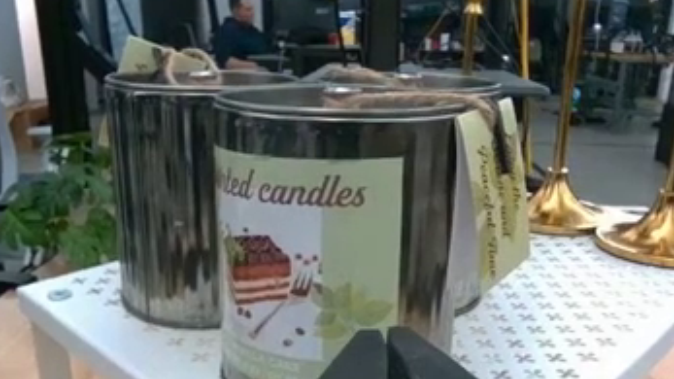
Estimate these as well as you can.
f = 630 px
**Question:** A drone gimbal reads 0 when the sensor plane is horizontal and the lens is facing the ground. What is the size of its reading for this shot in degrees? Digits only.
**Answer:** 75

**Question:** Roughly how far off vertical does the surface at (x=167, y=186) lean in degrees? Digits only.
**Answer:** 0

